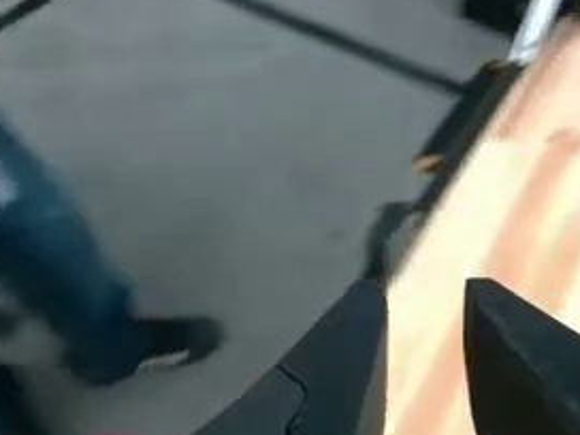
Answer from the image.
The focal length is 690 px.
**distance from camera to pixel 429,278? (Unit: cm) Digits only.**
61

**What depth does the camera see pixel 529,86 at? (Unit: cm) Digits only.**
75

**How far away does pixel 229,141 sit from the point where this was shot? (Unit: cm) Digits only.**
190

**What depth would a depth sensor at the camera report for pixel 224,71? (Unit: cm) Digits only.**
207

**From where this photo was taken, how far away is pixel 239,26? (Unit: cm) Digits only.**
219

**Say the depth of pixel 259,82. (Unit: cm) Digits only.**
203

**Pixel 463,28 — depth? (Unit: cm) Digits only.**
214

